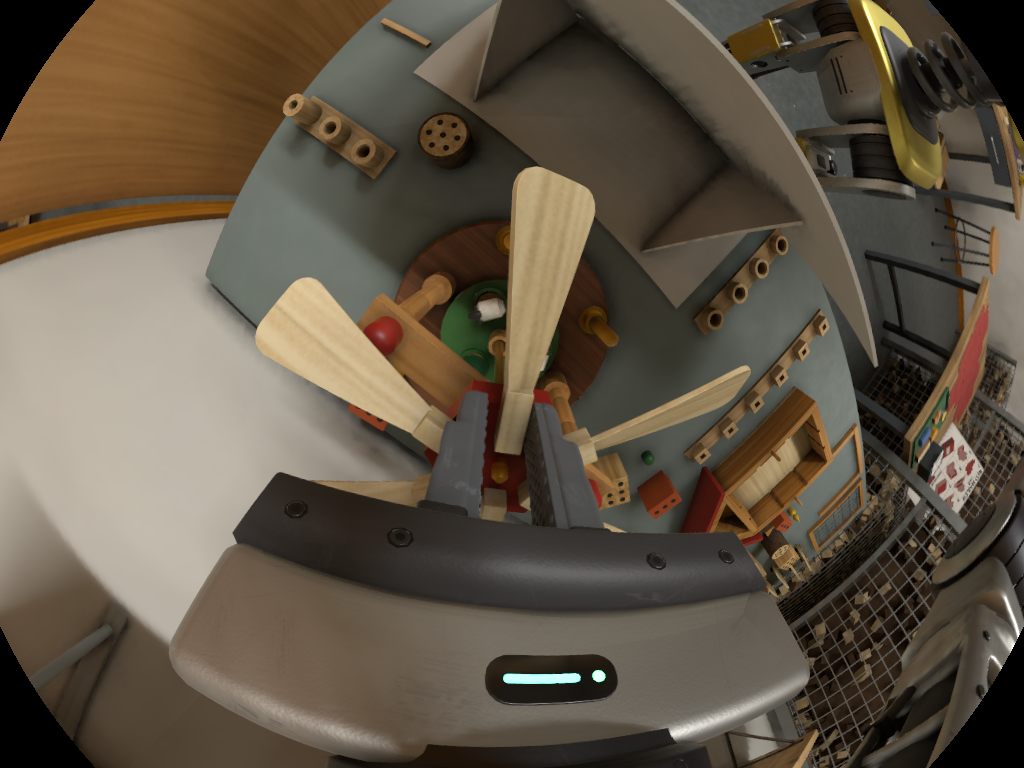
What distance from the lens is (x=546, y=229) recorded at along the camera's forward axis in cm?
11.7

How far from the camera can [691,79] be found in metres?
0.14

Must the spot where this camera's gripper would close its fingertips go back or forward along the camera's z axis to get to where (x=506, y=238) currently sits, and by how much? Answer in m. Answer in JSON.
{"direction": "forward", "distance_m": 0.110}

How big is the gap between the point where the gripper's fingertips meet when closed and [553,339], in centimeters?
22.7

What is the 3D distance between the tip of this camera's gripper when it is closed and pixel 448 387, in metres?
0.06

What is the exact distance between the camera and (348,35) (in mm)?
379

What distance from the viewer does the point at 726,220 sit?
230 mm

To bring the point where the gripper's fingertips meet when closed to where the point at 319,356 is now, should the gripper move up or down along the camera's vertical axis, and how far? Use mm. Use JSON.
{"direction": "up", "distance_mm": 27}

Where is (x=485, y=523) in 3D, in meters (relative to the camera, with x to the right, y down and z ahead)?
(-0.005, 0.027, 0.062)

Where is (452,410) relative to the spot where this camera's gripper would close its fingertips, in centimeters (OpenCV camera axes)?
(-2.7, -0.1, 1.8)

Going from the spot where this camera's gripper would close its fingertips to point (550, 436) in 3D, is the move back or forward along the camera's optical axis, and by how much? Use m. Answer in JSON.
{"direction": "back", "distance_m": 0.029}

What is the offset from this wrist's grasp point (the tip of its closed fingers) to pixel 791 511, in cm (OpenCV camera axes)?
(63.6, 27.5, 40.1)

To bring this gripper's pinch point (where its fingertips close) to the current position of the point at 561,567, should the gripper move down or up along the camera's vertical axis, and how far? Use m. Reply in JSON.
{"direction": "down", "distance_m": 0.019}

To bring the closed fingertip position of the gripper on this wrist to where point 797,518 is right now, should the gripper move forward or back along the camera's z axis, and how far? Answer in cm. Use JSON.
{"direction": "forward", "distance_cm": 38.1}

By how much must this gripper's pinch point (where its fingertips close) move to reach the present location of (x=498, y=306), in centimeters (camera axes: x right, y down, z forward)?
(-1.0, -8.7, 16.0)

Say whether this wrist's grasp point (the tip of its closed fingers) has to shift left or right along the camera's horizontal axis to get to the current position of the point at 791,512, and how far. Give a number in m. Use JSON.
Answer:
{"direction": "right", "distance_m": 0.636}

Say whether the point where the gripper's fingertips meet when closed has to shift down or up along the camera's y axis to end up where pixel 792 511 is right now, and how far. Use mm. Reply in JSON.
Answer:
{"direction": "down", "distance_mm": 274}

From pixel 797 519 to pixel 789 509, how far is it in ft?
0.11
